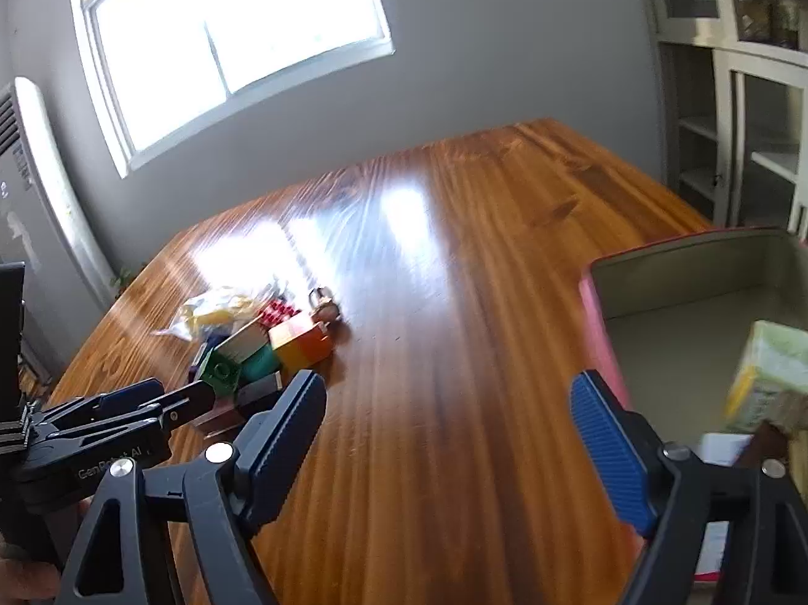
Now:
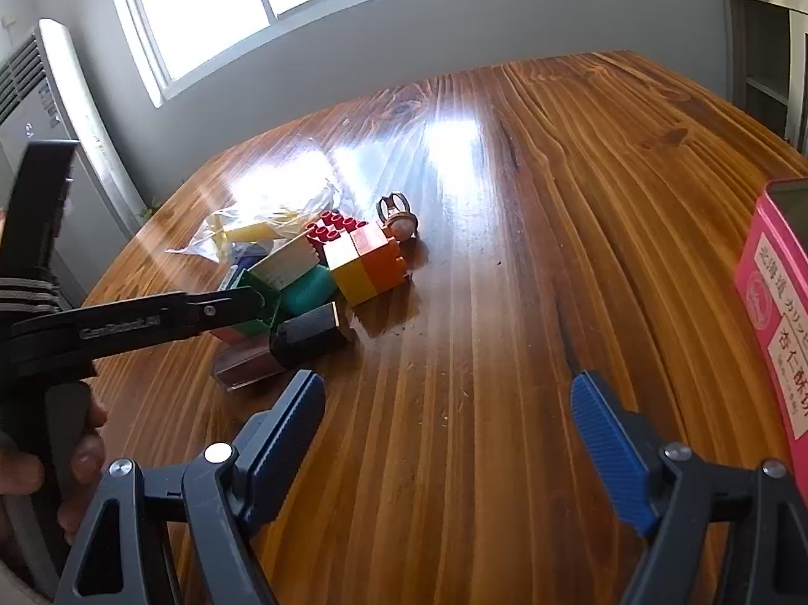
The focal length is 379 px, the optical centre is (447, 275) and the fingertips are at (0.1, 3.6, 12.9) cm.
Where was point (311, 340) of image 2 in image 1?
[263, 399]
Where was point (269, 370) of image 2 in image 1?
[235, 422]
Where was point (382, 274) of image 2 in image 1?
[313, 350]
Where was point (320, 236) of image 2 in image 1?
[268, 321]
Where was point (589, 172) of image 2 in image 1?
[480, 254]
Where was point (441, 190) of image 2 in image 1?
[363, 277]
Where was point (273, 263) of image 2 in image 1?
[233, 343]
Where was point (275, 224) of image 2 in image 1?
[233, 311]
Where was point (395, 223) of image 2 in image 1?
[322, 310]
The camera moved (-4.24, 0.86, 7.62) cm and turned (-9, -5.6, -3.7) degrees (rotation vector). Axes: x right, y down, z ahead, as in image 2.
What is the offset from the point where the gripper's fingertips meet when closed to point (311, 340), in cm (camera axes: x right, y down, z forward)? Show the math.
Same point in image 1: (263, 399)
Lens distortion: too large to triangulate
Depth ≈ 19.2 cm
Right of the camera ≈ -7.3 cm
Down from the camera ≈ 3.5 cm
Offset = (right, down, depth) - fingertips = (-7.3, 3.5, 19.2) - (0.1, 3.6, 12.9) = (-7.4, -0.1, 6.3) cm
Is that point where the fingertips would close? no
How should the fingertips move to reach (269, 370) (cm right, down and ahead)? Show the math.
Same point in image 1: (235, 422)
Lens distortion: too large to triangulate
Depth ≈ 19.5 cm
Right of the camera ≈ -10.2 cm
Down from the camera ≈ 5.5 cm
Offset = (right, down, depth) - fingertips = (-10.2, 5.5, 19.5) - (0.1, 3.6, 12.9) = (-10.3, 1.9, 6.6) cm
Is that point where the fingertips would close? no
